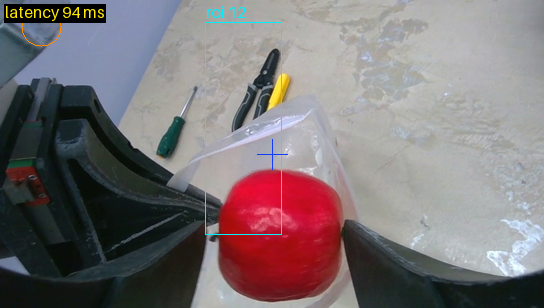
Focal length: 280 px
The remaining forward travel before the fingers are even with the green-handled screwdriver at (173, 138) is 13.4 inches.
